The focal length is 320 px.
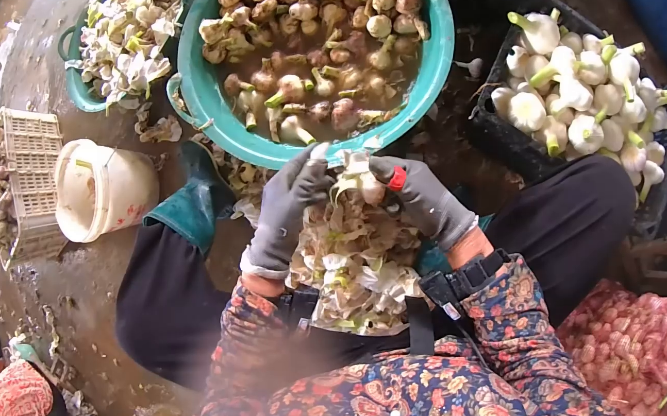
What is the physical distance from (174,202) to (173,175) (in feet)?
0.826

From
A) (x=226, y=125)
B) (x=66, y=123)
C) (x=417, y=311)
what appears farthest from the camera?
(x=66, y=123)

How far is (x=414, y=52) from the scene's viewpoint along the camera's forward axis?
0.560 metres

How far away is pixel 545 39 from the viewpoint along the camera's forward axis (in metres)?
0.376

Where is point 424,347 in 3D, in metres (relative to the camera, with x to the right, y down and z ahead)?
(0.108, 0.167, 0.342)

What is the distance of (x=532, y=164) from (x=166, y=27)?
811mm

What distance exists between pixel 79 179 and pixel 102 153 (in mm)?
185

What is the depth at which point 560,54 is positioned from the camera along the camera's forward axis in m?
0.367

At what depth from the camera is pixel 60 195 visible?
0.618 metres

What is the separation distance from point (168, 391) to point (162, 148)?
82.6cm

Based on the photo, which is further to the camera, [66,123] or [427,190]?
[66,123]

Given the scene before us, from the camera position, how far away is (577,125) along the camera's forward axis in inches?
14.89

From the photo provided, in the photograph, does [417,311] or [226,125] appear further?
[226,125]

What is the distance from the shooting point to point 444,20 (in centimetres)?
46.0

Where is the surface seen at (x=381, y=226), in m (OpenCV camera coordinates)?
(0.093, 0.035, 0.612)

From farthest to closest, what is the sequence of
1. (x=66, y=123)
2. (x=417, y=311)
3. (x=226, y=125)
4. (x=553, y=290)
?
(x=66, y=123) > (x=226, y=125) > (x=417, y=311) > (x=553, y=290)

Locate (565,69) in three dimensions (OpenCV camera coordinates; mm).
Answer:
(366, -218, 362)

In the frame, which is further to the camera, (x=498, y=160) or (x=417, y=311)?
(x=498, y=160)

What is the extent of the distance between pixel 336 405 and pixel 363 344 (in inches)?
8.75

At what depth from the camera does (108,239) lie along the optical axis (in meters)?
0.831

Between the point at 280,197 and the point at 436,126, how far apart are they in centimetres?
43.3

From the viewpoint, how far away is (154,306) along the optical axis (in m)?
0.379

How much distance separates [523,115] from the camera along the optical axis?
0.409 m
